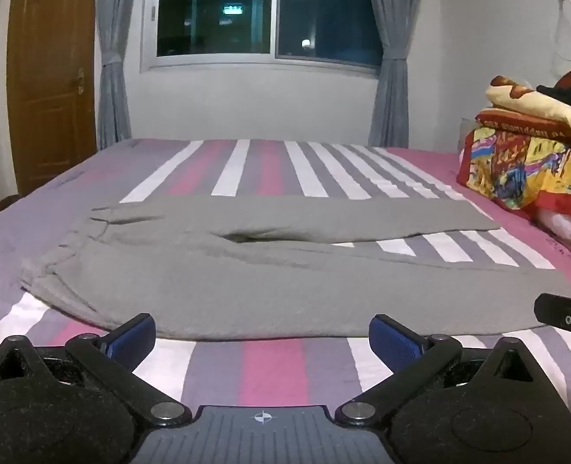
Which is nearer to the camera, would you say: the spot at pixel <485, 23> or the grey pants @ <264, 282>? The grey pants @ <264, 282>
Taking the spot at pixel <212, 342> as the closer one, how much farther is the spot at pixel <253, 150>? 864 millimetres
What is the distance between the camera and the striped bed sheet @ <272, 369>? 275 millimetres
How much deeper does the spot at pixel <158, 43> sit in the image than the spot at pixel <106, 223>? 1145 millimetres
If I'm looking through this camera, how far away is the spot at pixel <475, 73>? 1504 millimetres
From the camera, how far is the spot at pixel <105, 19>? 1313 millimetres
